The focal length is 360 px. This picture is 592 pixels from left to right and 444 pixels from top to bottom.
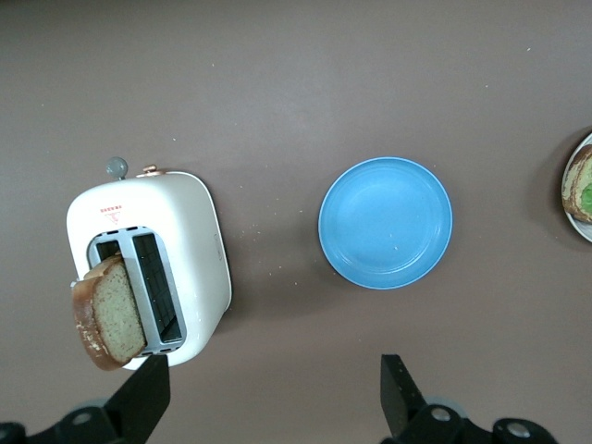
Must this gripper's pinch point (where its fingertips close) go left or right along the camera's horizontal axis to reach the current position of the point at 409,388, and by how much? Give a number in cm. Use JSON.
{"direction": "right", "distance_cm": 4.7}

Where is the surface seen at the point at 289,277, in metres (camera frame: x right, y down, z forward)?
(-0.014, 0.082, 0.569)

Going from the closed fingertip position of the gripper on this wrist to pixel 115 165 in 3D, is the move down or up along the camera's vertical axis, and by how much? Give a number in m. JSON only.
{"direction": "up", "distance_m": 0.131}

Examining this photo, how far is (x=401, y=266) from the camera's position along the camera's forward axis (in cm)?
55.7

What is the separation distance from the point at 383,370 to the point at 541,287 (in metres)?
0.56

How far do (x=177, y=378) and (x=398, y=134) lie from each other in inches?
20.96

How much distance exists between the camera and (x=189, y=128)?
0.53 m

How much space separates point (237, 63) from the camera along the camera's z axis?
51.1 centimetres

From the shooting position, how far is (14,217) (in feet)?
1.80

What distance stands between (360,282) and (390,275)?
0.05 metres

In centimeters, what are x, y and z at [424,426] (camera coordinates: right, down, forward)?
(3.5, 5.6, 9.8)

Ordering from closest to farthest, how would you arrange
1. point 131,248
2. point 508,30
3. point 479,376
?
1. point 131,248
2. point 508,30
3. point 479,376

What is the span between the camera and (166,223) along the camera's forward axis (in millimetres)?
388

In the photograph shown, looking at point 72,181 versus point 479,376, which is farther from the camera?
point 479,376

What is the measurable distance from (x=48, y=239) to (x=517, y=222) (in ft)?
2.40

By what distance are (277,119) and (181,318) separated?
30.4 cm

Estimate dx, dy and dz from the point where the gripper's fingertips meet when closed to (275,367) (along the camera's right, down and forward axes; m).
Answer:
(-0.029, 0.174, 0.433)

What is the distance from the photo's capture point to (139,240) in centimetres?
40.5

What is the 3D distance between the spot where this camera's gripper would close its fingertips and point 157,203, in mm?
276

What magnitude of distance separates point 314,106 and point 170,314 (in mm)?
347

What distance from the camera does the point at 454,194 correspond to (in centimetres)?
54.7

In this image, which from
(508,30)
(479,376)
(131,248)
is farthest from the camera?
(479,376)

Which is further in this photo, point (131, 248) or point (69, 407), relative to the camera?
point (69, 407)

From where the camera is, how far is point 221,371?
1.960 ft

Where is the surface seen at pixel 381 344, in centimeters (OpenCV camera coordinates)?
(13.6, 19.6, 59.0)

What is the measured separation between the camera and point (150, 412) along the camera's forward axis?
132 mm

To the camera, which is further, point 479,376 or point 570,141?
point 479,376
